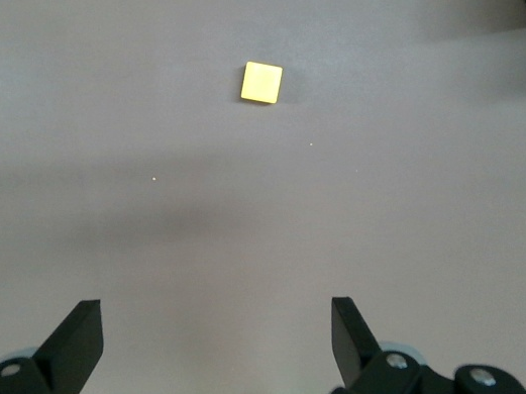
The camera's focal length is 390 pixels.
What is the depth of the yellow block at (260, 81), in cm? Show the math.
True size: about 5.0 cm
Opposite edges: (243, 79), (279, 85)
Size in pixels = sqrt((279 - 243)^2 + (85 - 79)^2) = 36 px
Depth = focal length * true size / size in pixels = 390 * 5.0 / 36 = 54.2 cm
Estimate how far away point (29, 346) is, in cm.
64.8
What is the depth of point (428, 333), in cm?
64.4
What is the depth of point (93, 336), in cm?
14.2
